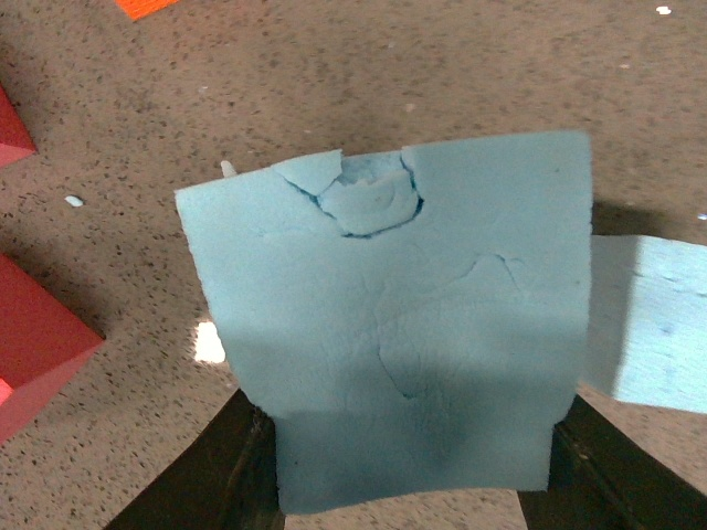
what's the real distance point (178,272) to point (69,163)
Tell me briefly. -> Looks like 6.6 centimeters.
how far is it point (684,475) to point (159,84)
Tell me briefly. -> Roughly 31.7 centimeters in a straight line.
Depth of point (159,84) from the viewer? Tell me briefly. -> Close to 19.2 centimeters.
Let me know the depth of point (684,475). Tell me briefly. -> 22.4 centimeters from the camera.
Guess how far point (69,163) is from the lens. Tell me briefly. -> I'd say 19.1 centimeters.
